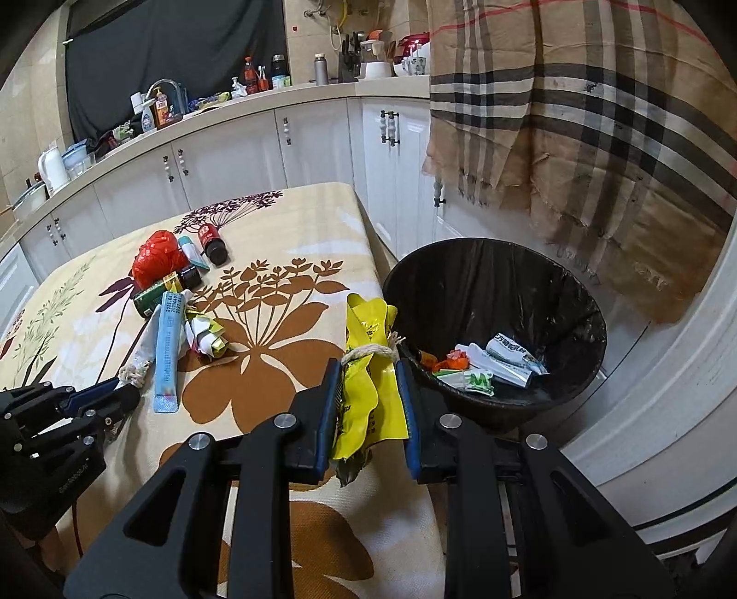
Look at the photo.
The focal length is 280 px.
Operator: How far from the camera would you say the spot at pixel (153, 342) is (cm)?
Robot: That's 16.0 centimetres.
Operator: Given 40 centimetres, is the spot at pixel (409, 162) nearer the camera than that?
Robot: nope
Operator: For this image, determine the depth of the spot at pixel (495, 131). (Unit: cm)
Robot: I'd estimate 35.9 centimetres.
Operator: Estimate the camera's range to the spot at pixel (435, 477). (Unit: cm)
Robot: Somewhere near 6.2 centimetres.
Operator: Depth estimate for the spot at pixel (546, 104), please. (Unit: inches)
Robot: The spot at pixel (546, 104) sits about 10.0 inches away.
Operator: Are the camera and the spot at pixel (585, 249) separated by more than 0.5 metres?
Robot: nope
